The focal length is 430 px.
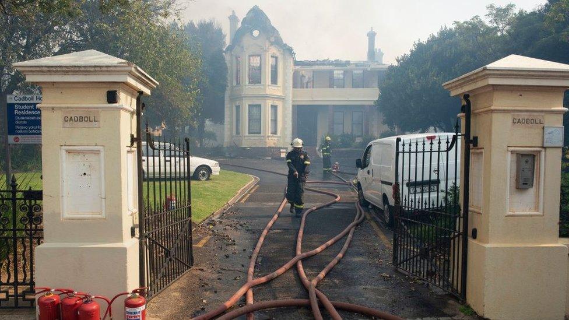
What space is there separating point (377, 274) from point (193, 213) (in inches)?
220

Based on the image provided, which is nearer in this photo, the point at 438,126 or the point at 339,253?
the point at 339,253

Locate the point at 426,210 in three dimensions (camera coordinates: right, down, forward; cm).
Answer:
(194, 69, 584)

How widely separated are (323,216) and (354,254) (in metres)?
3.56

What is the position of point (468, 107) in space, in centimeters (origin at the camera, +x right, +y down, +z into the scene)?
(218, -62, 506)

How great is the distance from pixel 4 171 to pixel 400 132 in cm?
2848

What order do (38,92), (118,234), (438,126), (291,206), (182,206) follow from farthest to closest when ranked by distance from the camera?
1. (438,126)
2. (38,92)
3. (291,206)
4. (182,206)
5. (118,234)

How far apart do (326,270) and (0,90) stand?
54.8 ft

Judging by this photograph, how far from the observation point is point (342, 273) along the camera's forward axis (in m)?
6.42

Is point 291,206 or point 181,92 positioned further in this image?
point 181,92

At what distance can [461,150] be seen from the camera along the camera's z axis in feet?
17.4

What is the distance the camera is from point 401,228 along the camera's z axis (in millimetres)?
6754

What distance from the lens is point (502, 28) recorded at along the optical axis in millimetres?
30500

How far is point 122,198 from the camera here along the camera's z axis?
177 inches

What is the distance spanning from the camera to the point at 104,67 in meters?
4.29

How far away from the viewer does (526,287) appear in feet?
15.4

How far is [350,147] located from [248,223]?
24678mm

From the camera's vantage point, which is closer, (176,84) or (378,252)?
(378,252)

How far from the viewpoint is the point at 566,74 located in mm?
4574

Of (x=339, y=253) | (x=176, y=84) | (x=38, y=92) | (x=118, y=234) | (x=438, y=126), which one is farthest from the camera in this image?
(x=438, y=126)

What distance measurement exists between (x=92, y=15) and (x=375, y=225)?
16.6 meters

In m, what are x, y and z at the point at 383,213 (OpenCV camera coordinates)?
(2.52, 1.35, 10.87)

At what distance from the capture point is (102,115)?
14.6ft
